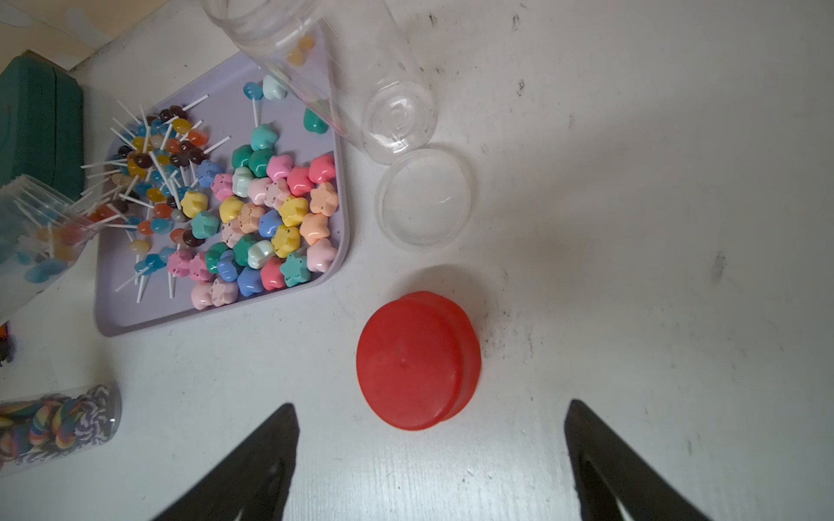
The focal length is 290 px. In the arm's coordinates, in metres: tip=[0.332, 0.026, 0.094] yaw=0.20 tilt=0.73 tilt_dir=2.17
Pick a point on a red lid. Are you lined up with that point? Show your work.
Red lid: at (415, 361)
Spot straight below the gripper: (463, 383)
Error right in the image: about -0.026 m
Error up in the image: about 0.009 m
Image right, in the arm's axes = (cos(yaw), sin(yaw)) = (cos(0.20), sin(0.20)) = (0.980, 0.199)
Image up, in the arm's axes = (-sin(yaw), cos(yaw)) = (-0.199, 0.980)
Move = error right * image right + error up * image up = -0.026 * (0.980, 0.199) + 0.009 * (-0.199, 0.980) = (-0.027, 0.004) m
Target = tip + move = (0.332, 0.026) + (-0.027, 0.004) = (0.305, 0.030) m
Length of the move = sqrt((-0.027)^2 + 0.004^2) = 0.027 m
Lined up (within 0.02 m)? 0.027 >= 0.02, so no
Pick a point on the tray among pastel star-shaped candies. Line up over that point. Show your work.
Tray among pastel star-shaped candies: at (270, 216)
Spot straight below the gripper: (463, 383)
Error right in the image: about -0.155 m
Error up in the image: about 0.104 m
Image right, in the arm's axes = (cos(yaw), sin(yaw)) = (cos(0.20), sin(0.20)) = (0.980, 0.199)
Image up, in the arm's axes = (-sin(yaw), cos(yaw)) = (-0.199, 0.980)
Move = error right * image right + error up * image up = -0.155 * (0.980, 0.199) + 0.104 * (-0.199, 0.980) = (-0.173, 0.071) m
Target = tip + move = (0.332, 0.026) + (-0.173, 0.071) = (0.159, 0.097) m
Length of the move = sqrt((-0.173)^2 + 0.071^2) = 0.187 m
Lined up before moving (within 0.02 m)? 0.187 >= 0.02, so no
